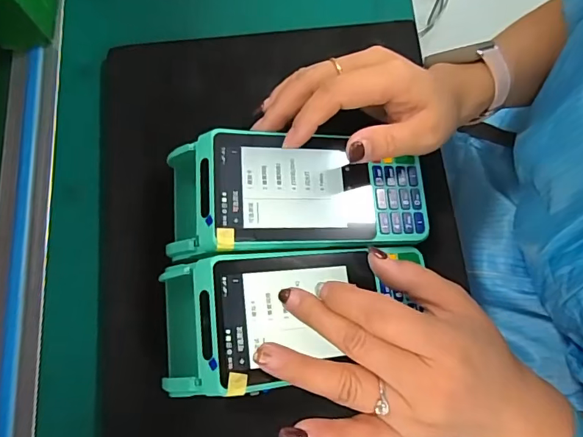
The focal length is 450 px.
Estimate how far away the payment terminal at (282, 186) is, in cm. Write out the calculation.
Edge pixels: (172, 196), (422, 178)
Actual size: about 16.6 cm
Size in the image = sqrt((422 - 172)^2 + (196 - 178)^2) = 251 px
Depth = focal length * actual size / size in the image = 450 * 16.6 / 251 = 29.8 cm
